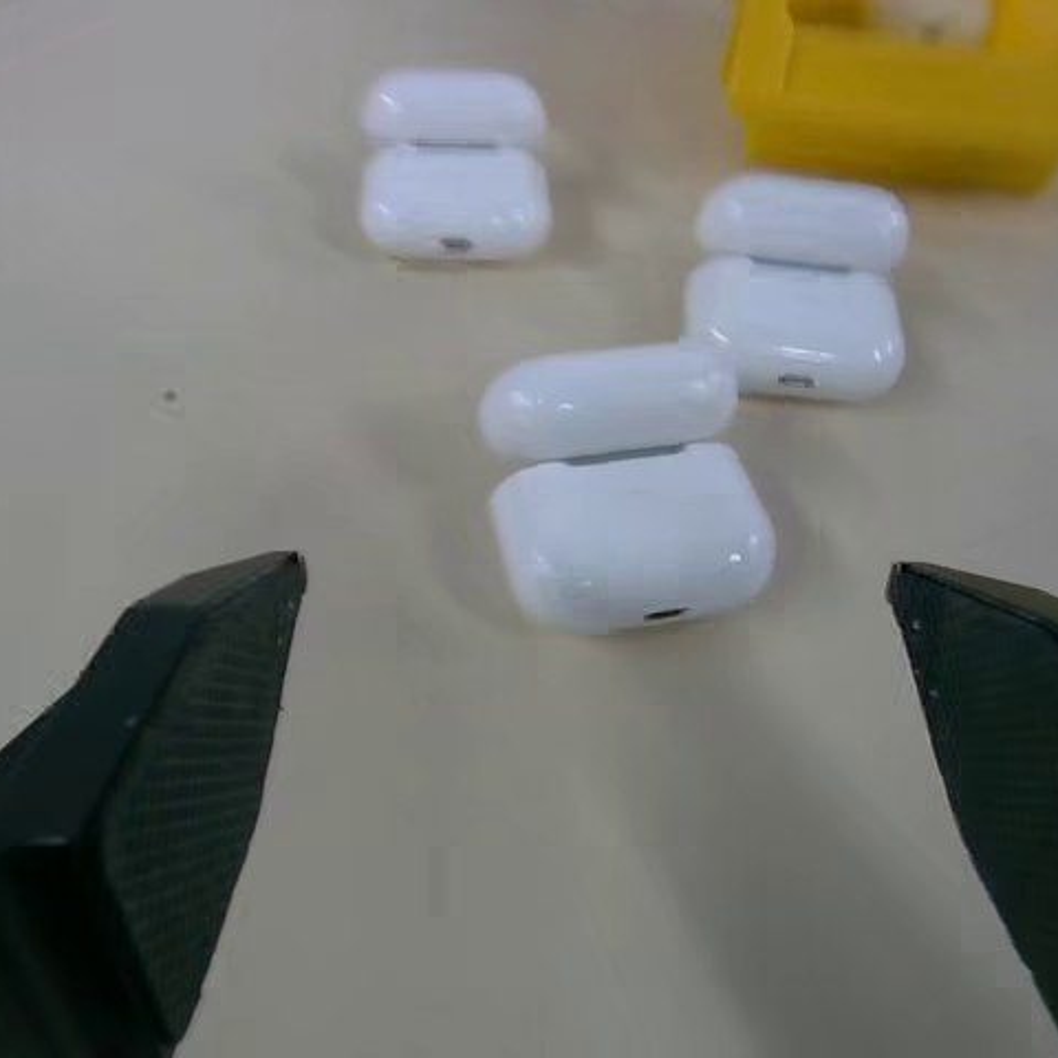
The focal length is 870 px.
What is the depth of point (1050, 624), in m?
0.075
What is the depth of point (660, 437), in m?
0.186
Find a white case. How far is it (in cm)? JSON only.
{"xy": [814, 358], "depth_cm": 20.2}
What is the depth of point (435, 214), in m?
0.227
